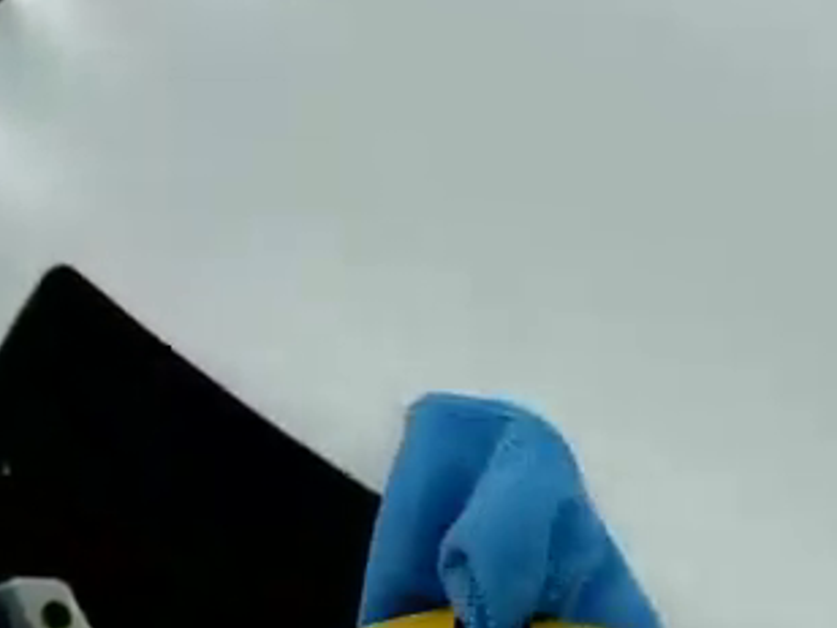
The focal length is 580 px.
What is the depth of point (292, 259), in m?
0.174
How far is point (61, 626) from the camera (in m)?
0.138
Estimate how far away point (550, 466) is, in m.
0.112
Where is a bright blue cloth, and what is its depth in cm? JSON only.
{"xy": [490, 528], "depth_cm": 10.3}
